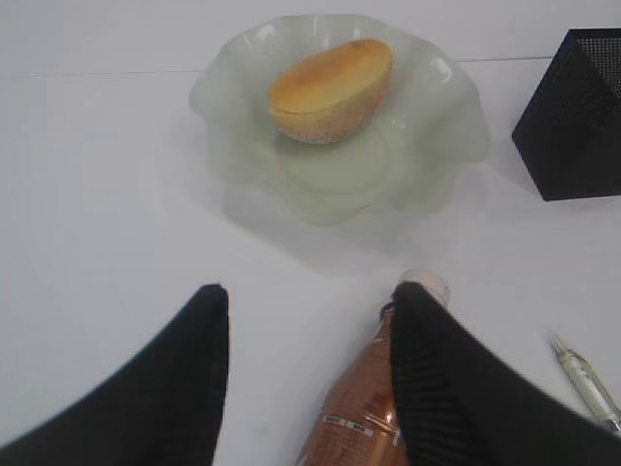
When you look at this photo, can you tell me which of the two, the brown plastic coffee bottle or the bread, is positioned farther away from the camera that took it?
The bread
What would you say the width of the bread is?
2.6 in
